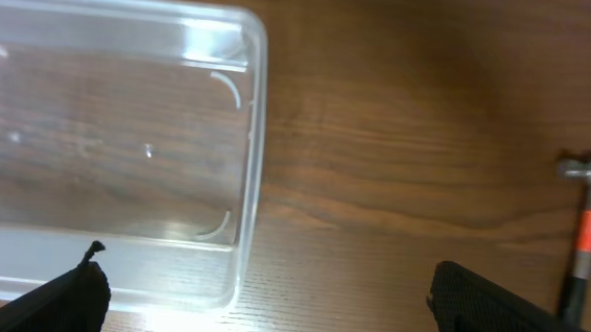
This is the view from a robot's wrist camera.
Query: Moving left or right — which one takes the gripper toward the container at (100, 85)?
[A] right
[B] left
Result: [B] left
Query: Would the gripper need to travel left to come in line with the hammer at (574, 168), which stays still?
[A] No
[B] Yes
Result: [A] No
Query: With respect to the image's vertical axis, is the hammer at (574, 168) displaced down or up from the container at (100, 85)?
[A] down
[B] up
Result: [A] down
